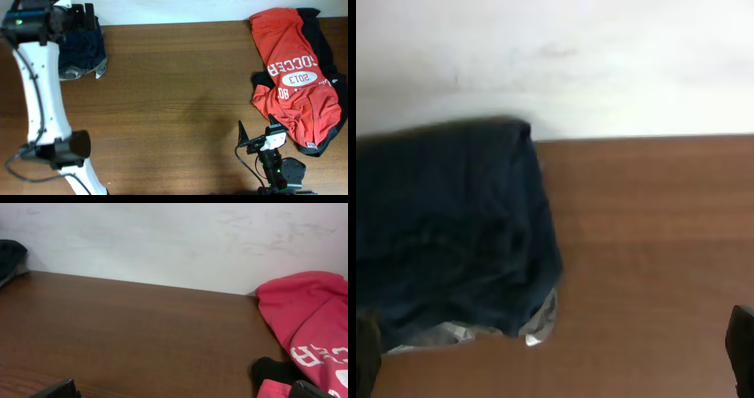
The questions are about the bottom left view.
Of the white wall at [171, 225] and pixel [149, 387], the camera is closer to pixel [149, 387].
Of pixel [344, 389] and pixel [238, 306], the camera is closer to pixel [344, 389].
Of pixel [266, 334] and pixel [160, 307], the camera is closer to pixel [266, 334].
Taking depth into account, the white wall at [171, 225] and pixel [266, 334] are 345 mm apart.
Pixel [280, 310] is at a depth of 482 mm.
